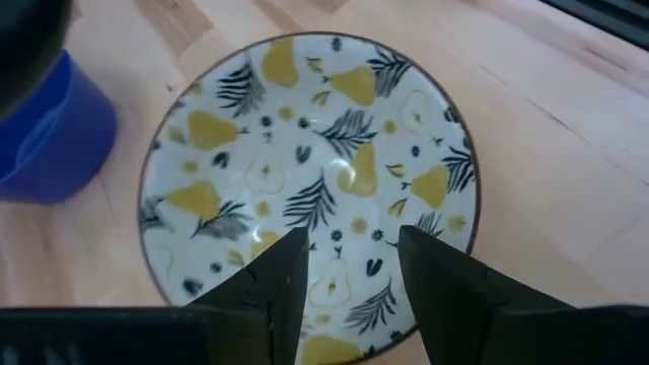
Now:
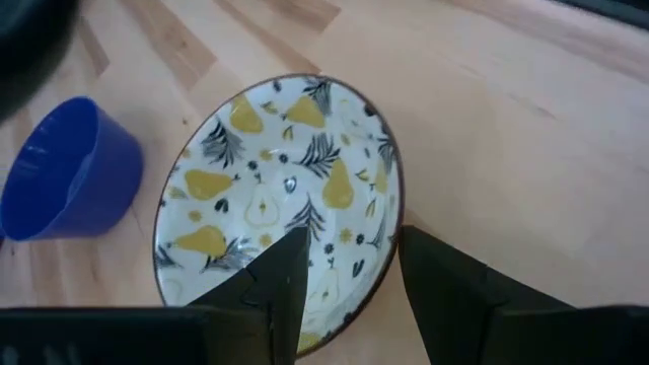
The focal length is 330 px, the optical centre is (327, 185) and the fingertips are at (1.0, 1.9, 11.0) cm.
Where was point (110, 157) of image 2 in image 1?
[81, 116]
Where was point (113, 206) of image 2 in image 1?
[78, 171]
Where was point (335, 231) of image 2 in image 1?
[346, 218]
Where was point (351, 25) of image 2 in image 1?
[364, 12]
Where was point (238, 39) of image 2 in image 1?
[239, 8]
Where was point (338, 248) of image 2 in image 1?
[348, 238]
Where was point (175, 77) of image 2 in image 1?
[164, 40]
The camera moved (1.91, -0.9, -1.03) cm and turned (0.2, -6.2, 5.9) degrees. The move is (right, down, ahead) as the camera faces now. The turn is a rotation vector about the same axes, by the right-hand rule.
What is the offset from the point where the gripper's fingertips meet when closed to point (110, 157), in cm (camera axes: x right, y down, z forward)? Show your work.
Match in image 1: (81, 116)
Lens distortion: small
Corrected for the turn = (81, 116) rotated by (-0.2, 6.2, -5.9) degrees = (128, 144)
Disparity in x = 128 - 110 = 18 px
Pixels from centre = 128 - 327 = -199 px
Depth = (focal length · move right - pixels from centre · move ahead) / disparity = (330 · 1.91 - (-199) · (-1.03)) / 18 = (630.3 - 204.97) / 18 = 425.33 / 18 = 23.6 cm
Right of the camera ≈ -15.7 cm
Down from the camera ≈ -2.1 cm
Offset = (right, down, depth) - fingertips = (-15.7, -2.1, 23.6) - (1.0, 1.9, 11.0) = (-16.7, -4.0, 12.6) cm
Between the fingers? no
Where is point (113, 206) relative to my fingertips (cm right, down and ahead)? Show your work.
Match in image 1: (78, 171)
Lens distortion: small
Corrected for the turn = (78, 171) rotated by (-0.2, 6.2, -5.9) degrees = (130, 195)
Disparity in x = 130 - 113 = 17 px
Pixels from centre = 130 - 327 = -197 px
Depth = (focal length · move right - pixels from centre · move ahead) / disparity = (330 · 1.91 - (-197) · (-1.03)) / 17 = (630.3 - 202.91) / 17 = 427.39 / 17 = 25.1 cm
Right of the camera ≈ -16.5 cm
Down from the camera ≈ 1.6 cm
Offset = (right, down, depth) - fingertips = (-16.5, 1.6, 25.1) - (1.0, 1.9, 11.0) = (-17.5, -0.3, 14.1) cm
Between the fingers? no
